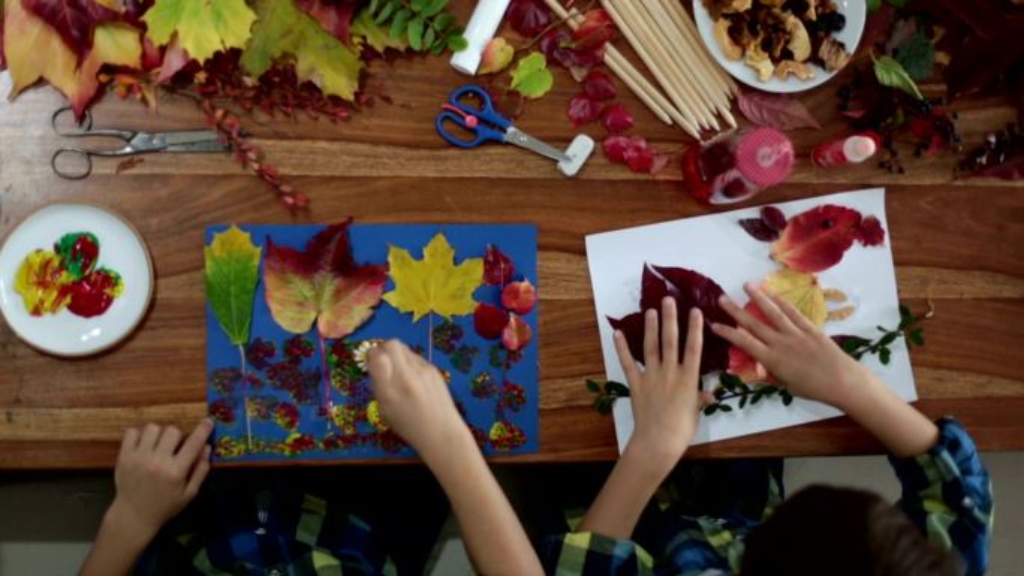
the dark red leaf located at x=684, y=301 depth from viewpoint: 96.9 cm
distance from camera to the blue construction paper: 94.7 cm
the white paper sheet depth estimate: 97.6 cm
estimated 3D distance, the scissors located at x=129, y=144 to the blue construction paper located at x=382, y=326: 28.6 cm
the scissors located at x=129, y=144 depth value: 94.1 cm
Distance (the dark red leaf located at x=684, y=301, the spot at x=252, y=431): 41.8 cm
